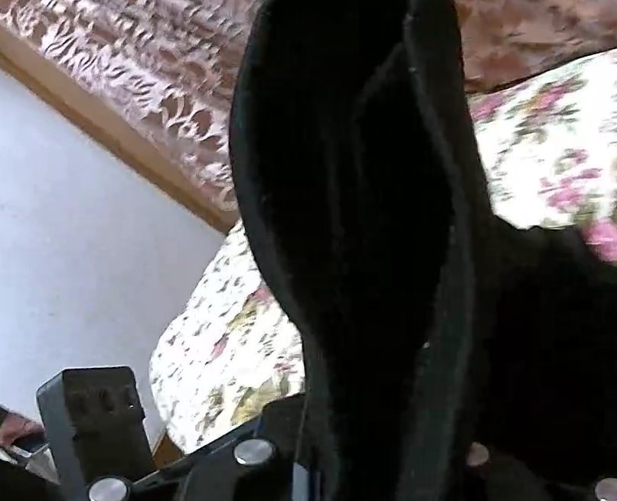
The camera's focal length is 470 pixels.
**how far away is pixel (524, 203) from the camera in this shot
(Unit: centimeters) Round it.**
39 cm

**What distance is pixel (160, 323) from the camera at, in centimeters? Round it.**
193 cm

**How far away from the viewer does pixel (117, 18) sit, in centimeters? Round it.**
70 cm

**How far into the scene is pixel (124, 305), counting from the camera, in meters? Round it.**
1.86 m

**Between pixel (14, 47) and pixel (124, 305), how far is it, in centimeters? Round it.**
119 cm

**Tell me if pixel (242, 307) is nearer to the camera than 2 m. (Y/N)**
Y

